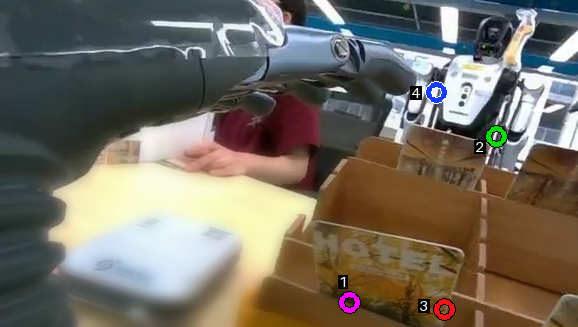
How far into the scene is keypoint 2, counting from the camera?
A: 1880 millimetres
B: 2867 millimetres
A: 1880 millimetres

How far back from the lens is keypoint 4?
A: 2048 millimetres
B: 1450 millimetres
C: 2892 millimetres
A: 2048 millimetres

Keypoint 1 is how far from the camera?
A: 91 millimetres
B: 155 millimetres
B: 155 millimetres

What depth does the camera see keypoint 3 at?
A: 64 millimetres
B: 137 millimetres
B: 137 millimetres

